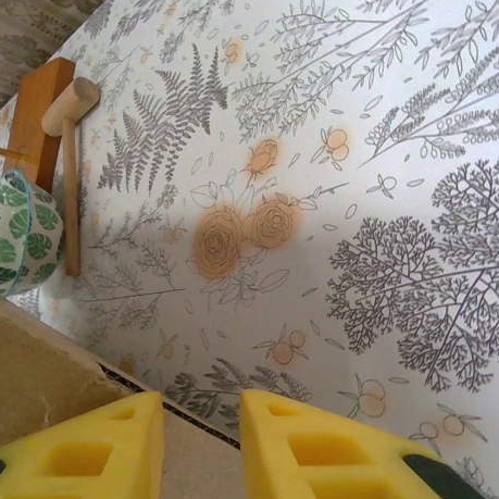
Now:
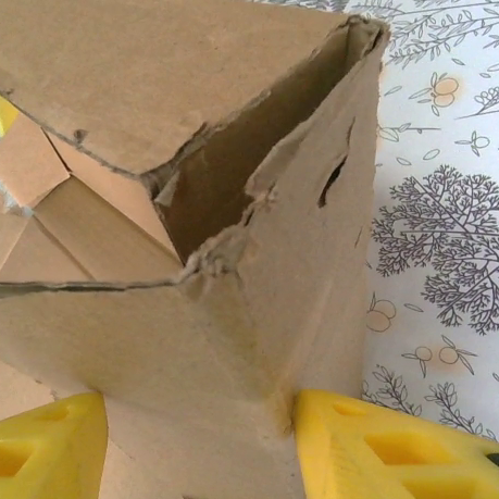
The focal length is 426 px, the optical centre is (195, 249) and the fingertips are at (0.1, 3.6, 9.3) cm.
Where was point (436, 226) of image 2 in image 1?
[384, 285]
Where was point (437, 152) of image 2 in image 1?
[355, 207]
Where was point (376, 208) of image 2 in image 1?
[323, 281]
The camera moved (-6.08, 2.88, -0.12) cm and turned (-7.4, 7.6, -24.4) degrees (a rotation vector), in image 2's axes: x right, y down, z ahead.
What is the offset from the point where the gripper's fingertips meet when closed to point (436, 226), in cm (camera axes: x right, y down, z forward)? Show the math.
In image 1: (384, 285)
Lens distortion: small
Corrected for the turn = (384, 285) rotated by (7.4, -7.6, 24.4) degrees = (301, 290)
Disparity in x = 301 − 436 = -135 px
Pixels from centre = 301 − 195 = 106 px
Depth = (focal length × move right − pixels from centre × move ahead) / disparity = (426 × (-6.08) − 106 × (-0.12)) / (-135) = (-2590.08 − (-12.72)) / (-135) = -2577.36 / (-135) = 19.1 cm
Right of the camera = (x − centre x) × depth / focal length = (436 − 195) × 19.1 / 426 = 10.8 cm
Down from the camera = (y − centre y) × depth / focal length = (226 − 249) × 19.1 / 426 = -1.0 cm
From the fingertips = (right, down, depth) − fingertips = (10.8, -1.0, 19.1) − (0.1, 3.6, 9.3) = (10.7, -4.6, 9.8) cm
Would the fingertips close on that exact spot? no
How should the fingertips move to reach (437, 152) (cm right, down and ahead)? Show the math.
In image 1: (355, 207)
Lens distortion: small
Corrected for the turn = (355, 207) rotated by (7.4, -7.6, 24.4) degrees = (310, 212)
Disparity in x = 310 − 437 = -127 px
Pixels from centre = 310 − 195 = 115 px
Depth = (focal length × move right − pixels from centre × move ahead) / disparity = (426 × (-6.08) − 115 × (-0.12)) / (-127) = (-2590.08 − (-13.8)) / (-127) = -2576.28 / (-127) = 20.3 cm
Right of the camera ≈ 11.7 cm
Down from the camera ≈ -4.7 cm
From the fingertips = (right, down, depth) − fingertips = (11.7, -4.7, 20.3) − (0.1, 3.6, 9.3) = (11.6, -8.3, 11.0) cm
Would the fingertips close on that exact spot? no
